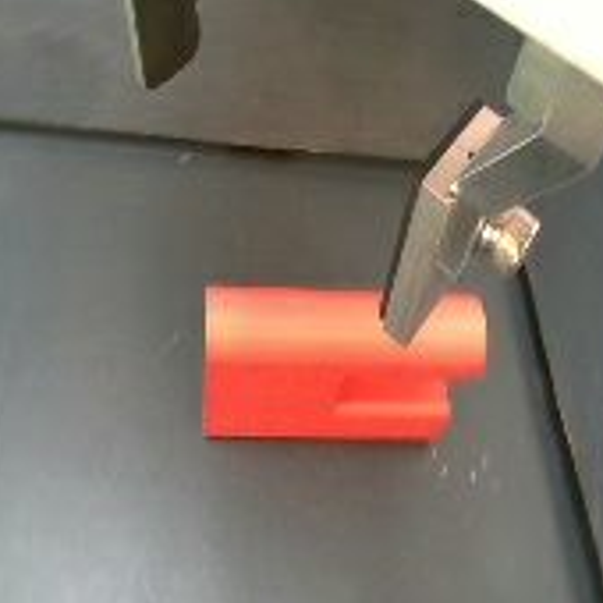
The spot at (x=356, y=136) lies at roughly 12.0 inches from the camera.
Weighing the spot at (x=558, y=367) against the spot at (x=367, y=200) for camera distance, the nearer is the spot at (x=558, y=367).
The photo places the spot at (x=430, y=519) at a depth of 9.4 inches.
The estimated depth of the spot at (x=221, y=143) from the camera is 11.7 inches.
